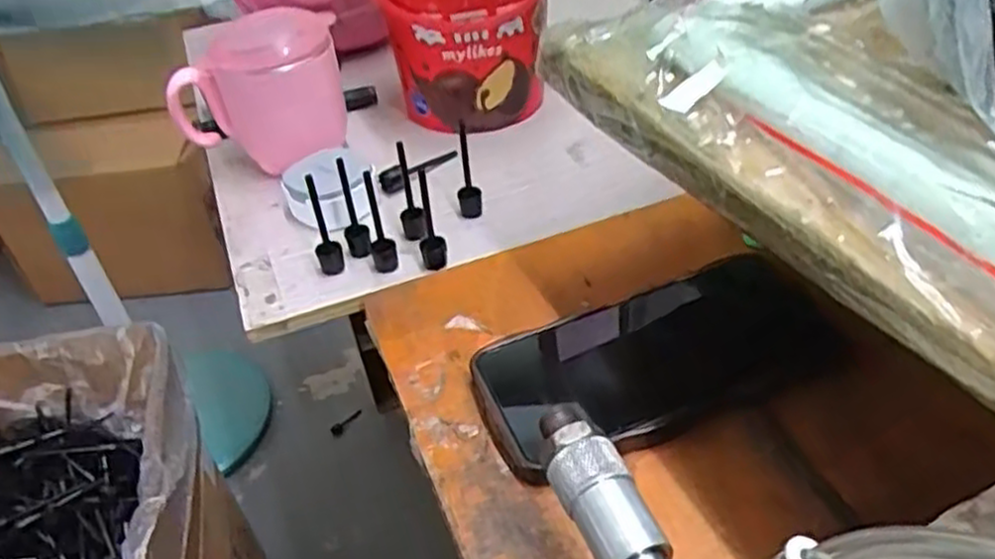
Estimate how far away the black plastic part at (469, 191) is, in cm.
46.6
